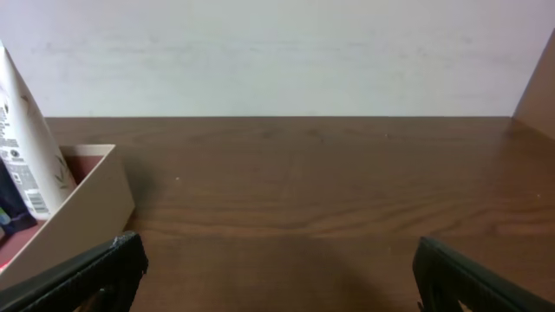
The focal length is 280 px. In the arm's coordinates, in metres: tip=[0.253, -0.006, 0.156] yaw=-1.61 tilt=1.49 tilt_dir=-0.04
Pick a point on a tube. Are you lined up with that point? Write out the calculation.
Tube: pixel (31, 156)
Spot straight below the gripper: below the image
Offset right in the image ≈ -0.236 m
Offset up in the image ≈ 0.165 m
Image right, in the arm's axes = (cos(yaw), sin(yaw)) = (cos(-1.61), sin(-1.61)) = (-0.039, -0.999)
Image up, in the arm's axes = (-sin(yaw), cos(yaw)) = (0.999, -0.039)
Move = offset right * image right + offset up * image up = -0.236 * (-0.039, -0.999) + 0.165 * (0.999, -0.039) = (0.174, 0.229) m
Goal = tip + move = (0.253, -0.006) + (0.174, 0.229) = (0.427, 0.223) m
Length of the move = sqrt(0.174^2 + 0.229^2) = 0.288 m
Lined up (within 0.02 m)? 0.288 >= 0.02, so no
